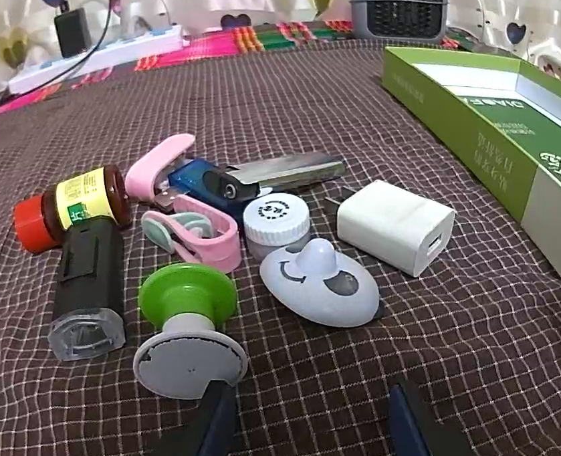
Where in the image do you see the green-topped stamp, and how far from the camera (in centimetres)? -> (x=188, y=331), 10.5cm
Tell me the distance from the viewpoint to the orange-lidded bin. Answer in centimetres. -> no orange-lidded bin in this image
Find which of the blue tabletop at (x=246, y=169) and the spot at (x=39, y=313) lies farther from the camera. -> blue tabletop not found
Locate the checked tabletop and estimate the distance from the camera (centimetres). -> (x=445, y=341), 12.6cm
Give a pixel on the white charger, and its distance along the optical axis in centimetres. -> (x=395, y=227), 15.0cm
